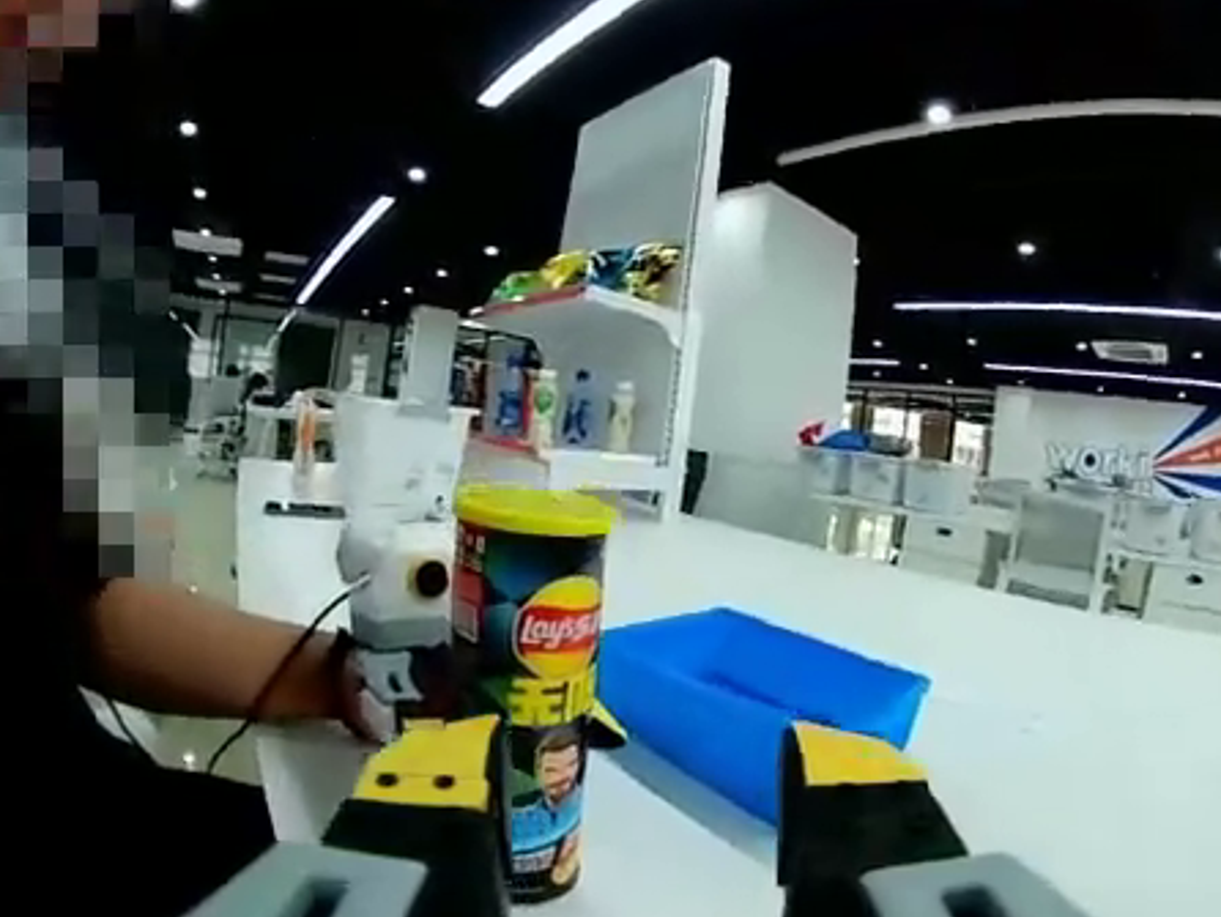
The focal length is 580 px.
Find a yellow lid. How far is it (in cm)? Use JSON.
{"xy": [502, 507], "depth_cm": 21.7}
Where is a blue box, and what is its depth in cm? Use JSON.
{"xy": [776, 677], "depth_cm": 50.2}
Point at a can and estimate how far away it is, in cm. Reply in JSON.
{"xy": [527, 581], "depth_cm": 21.2}
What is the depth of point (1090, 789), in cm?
30.9
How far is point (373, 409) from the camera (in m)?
1.13
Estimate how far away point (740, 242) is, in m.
3.23
